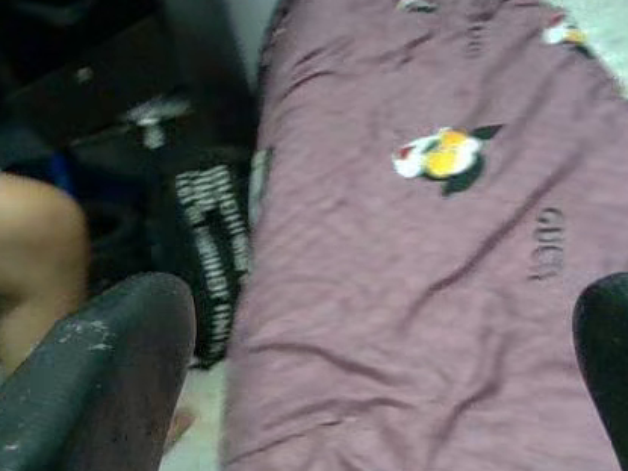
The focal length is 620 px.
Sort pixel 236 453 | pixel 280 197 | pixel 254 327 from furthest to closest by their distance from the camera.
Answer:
1. pixel 280 197
2. pixel 254 327
3. pixel 236 453

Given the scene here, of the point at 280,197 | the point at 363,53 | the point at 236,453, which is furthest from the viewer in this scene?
the point at 363,53

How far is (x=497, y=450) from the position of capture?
0.357m

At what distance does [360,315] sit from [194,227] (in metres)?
0.618

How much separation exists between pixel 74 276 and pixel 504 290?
1.701ft

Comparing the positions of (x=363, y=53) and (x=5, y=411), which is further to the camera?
(x=363, y=53)

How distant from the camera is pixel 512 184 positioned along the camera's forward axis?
1.915 feet

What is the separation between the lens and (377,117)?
2.559ft

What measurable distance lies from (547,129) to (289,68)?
451 millimetres

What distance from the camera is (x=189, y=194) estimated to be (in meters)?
1.053

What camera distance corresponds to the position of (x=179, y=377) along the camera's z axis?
0.099 m

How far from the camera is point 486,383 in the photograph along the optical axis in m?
0.397

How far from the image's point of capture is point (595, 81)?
2.359 feet

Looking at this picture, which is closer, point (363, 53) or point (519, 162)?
point (519, 162)

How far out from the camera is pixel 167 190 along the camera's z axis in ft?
3.485

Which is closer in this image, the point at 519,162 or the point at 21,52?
the point at 519,162

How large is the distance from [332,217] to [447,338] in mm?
225

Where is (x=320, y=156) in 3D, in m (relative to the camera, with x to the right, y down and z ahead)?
(0.007, -0.093, 0.741)

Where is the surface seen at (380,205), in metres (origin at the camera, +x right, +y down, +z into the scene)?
(0.067, -0.031, 0.625)

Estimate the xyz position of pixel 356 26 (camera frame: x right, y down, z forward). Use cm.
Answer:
(6.7, -32.9, 98.5)

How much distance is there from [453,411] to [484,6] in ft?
2.535

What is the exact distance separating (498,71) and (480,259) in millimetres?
376

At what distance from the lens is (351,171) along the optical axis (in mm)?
694
